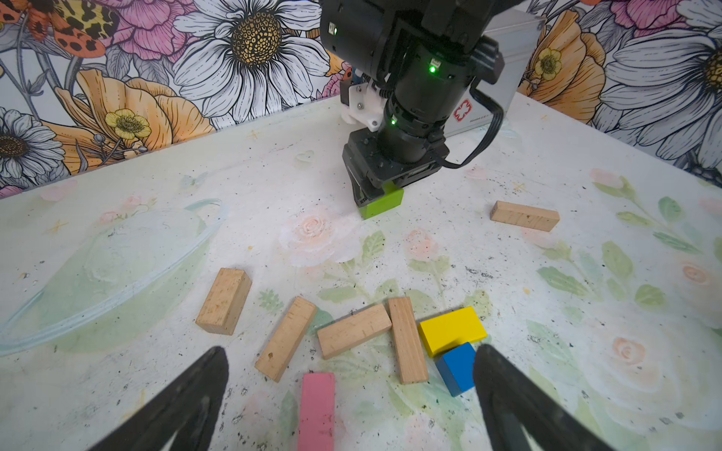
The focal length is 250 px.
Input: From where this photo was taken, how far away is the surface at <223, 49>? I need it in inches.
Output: I'd say 18.9 in.
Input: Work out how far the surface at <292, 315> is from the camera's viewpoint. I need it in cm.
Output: The depth is 27.2 cm.
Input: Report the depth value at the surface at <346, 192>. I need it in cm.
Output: The surface at <346, 192> sits about 40.5 cm away.
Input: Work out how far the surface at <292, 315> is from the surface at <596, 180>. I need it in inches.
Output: About 19.4 in apart.
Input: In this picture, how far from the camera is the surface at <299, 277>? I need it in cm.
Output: The surface at <299, 277> sits about 31.5 cm away.
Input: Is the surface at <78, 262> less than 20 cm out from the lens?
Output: No.
